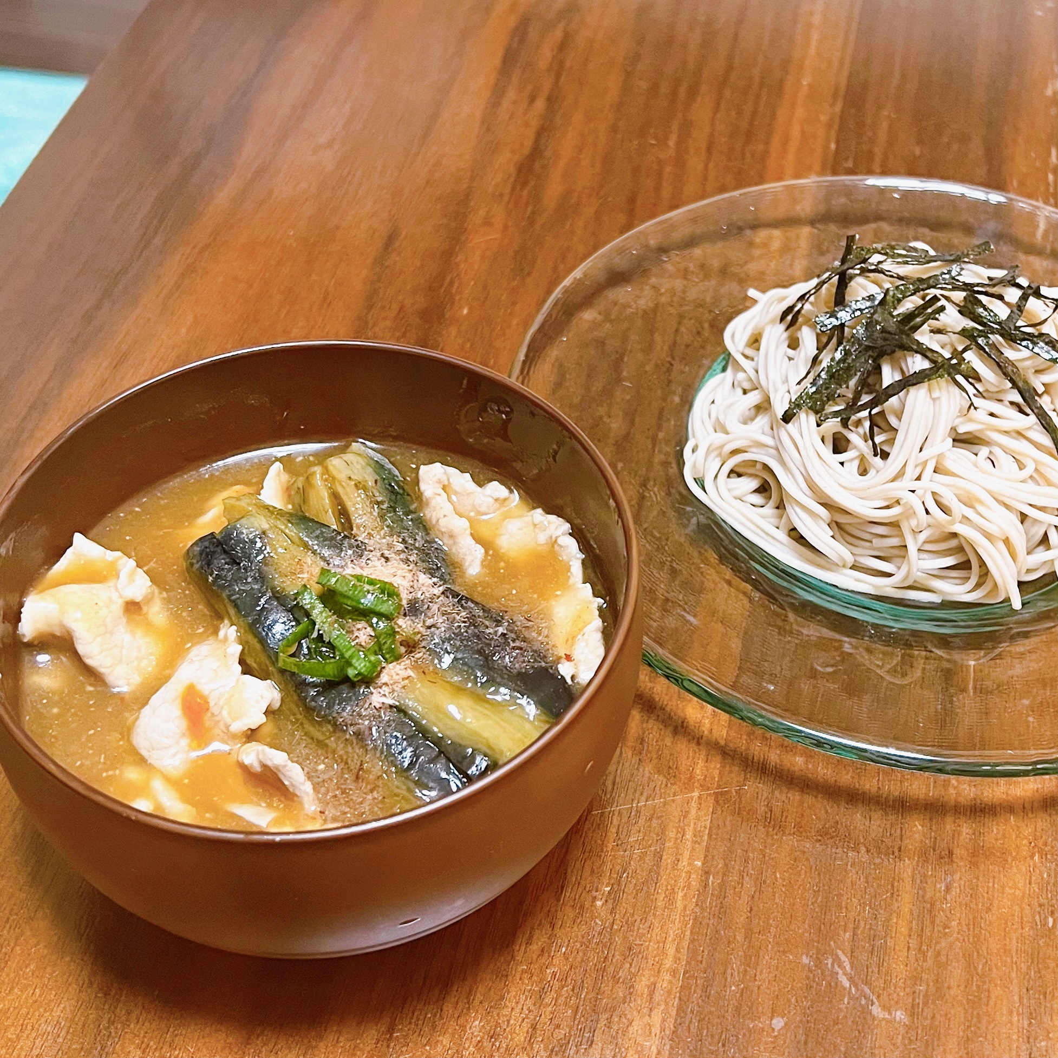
[request] Say the depth of the green onion slice located at column 363, row 593.
[reply] The green onion slice located at column 363, row 593 sits about 370 mm away.
[request] closest to cam between the surface at column 724, row 740 and the surface at column 247, row 707?
[reply] That's the surface at column 247, row 707.
[request] How far does the cooked eggplant located at column 318, row 696 lie from the point of view of this shot?
[reply] About 357 mm.
[request] what depth is the surface at column 204, row 501 at
[reply] Around 407 mm.
[request] From the camera, how far is the surface at column 132, row 491?
[reply] Close to 403 mm.
[request] Estimate the true distance between the cooked eggplant located at column 318, row 696 and the green onion slice located at column 363, row 593.
[reply] I'd say 26 mm.
[request] Please estimate how far the surface at column 724, row 740 lies from the surface at column 247, row 707.
[reply] approx 120 mm
